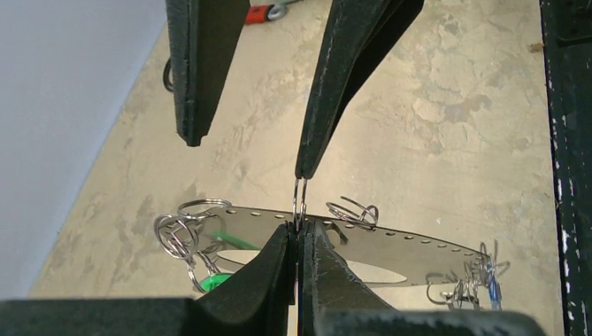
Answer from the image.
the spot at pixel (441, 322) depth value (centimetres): 3.2
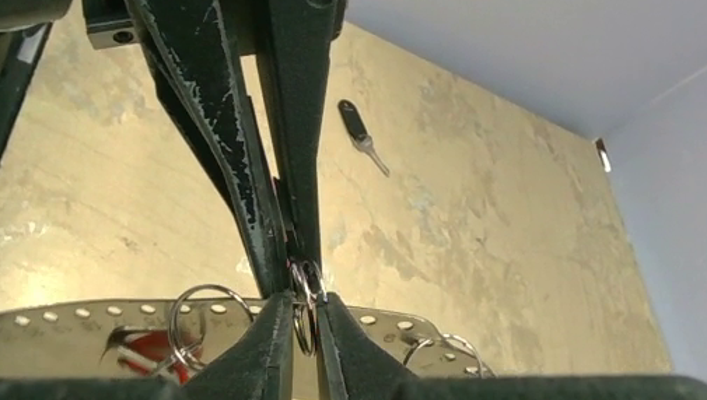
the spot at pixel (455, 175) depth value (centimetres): 65.3
